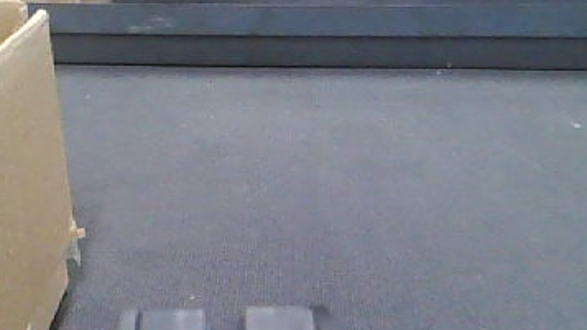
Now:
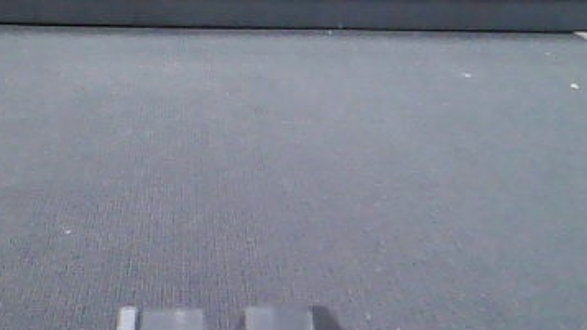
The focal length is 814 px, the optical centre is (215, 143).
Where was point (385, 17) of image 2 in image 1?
[495, 56]
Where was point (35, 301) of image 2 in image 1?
out of view
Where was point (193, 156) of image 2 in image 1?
[303, 218]
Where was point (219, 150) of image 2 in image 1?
[328, 211]
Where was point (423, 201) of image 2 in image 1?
[522, 274]
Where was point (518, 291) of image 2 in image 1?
out of view
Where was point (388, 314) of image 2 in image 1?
out of view
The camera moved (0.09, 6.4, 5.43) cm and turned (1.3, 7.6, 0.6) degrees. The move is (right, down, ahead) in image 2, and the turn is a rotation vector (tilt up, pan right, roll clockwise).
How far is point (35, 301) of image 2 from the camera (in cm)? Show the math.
Same point in image 1: out of view, so can't triangulate
Depth ~ 41.0 cm
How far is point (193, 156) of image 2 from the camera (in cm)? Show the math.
Same point in image 1: (303, 218)
Lens distortion: small
Corrected for the turn = (303, 218) rotated by (-1.3, -7.6, -0.6) degrees = (196, 236)
Disparity in y = 236 - 156 = 80 px
Pixels from centre = 236 - 143 = 93 px
Depth = (focal length * move down - pixels from centre * move ahead) / disparity = (814 * 6.4 - 93 * 5.43) / 80 = (5209.6 - 504.99) / 80 = 4704.61 / 80 = 58.8 cm
